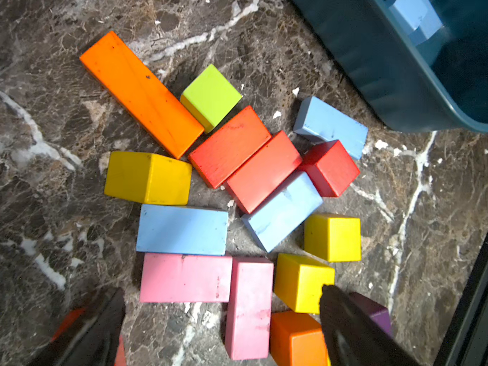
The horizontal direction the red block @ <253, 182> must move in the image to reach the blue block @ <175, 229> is left.
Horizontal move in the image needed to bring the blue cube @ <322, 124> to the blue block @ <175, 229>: left.
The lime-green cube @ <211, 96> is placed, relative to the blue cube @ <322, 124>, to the left in this shot.
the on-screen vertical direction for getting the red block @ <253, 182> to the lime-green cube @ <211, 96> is up
